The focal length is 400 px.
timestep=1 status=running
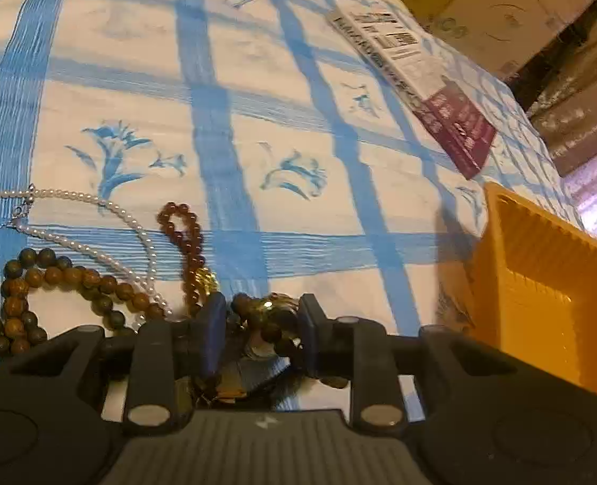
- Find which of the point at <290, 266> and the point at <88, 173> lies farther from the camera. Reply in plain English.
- That would be the point at <290, 266>.
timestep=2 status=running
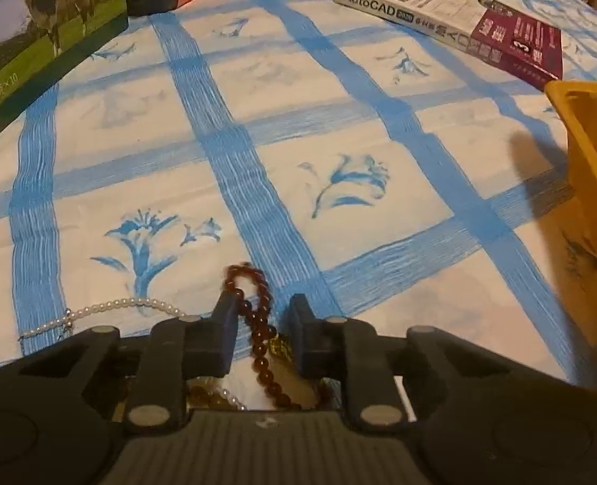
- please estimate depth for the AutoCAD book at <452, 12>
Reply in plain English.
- About 35.0 centimetres from the camera.
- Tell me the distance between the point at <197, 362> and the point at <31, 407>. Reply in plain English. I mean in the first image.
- Around 4.2 centimetres, point to point.
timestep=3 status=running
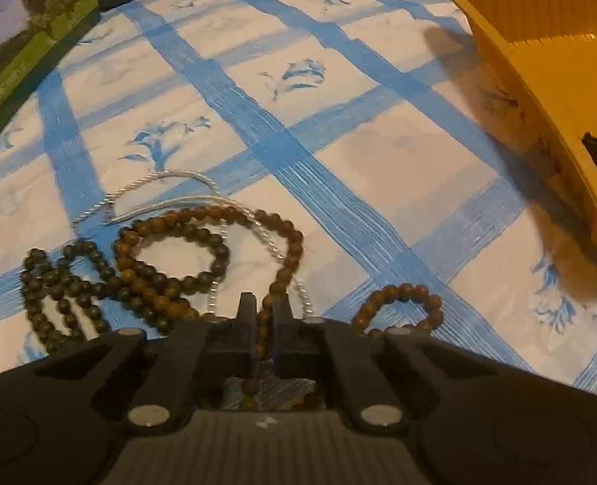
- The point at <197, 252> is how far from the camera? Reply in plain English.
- The depth is 19.5 centimetres.
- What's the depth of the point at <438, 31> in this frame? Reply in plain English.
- Its depth is about 31.9 centimetres.
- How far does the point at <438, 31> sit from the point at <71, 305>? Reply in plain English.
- About 36.7 centimetres apart.
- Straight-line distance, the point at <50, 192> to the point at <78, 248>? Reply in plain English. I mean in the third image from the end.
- Close to 3.1 centimetres.
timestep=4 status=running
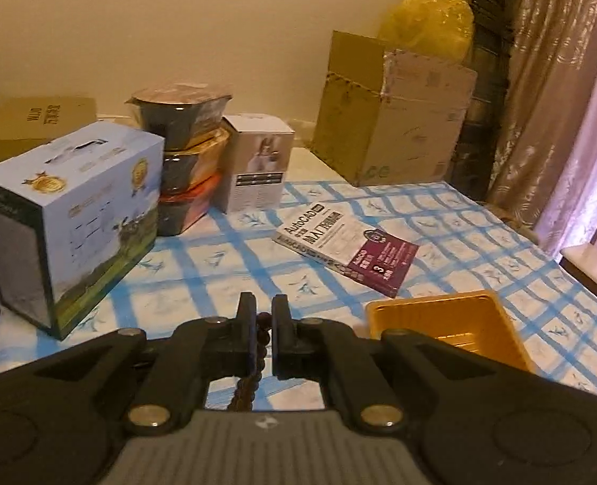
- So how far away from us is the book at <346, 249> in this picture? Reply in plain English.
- About 75.2 centimetres from the camera.
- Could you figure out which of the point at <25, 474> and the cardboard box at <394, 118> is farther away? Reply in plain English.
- Probably the cardboard box at <394, 118>.
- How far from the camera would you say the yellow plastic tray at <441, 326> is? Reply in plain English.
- 57.9 centimetres or so.
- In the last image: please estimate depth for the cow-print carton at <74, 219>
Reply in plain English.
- Close to 39.6 centimetres.
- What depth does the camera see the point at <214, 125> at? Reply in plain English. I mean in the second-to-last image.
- I'd say 24.7 centimetres.
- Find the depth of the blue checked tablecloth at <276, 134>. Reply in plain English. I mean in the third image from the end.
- Somewhere near 23.4 centimetres.
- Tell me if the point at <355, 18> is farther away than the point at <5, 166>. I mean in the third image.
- Yes
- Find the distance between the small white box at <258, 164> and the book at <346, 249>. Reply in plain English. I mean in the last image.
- About 24.1 centimetres, straight-line.
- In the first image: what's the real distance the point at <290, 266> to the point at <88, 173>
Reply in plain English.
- 11.5 centimetres or so.
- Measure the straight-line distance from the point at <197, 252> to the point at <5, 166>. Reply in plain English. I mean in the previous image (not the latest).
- Around 18.1 centimetres.
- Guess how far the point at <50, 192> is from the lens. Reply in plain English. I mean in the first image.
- It's about 15.2 centimetres away.
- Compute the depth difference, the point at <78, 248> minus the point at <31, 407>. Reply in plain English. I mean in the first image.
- The point at <78, 248> is 9.5 centimetres farther back.
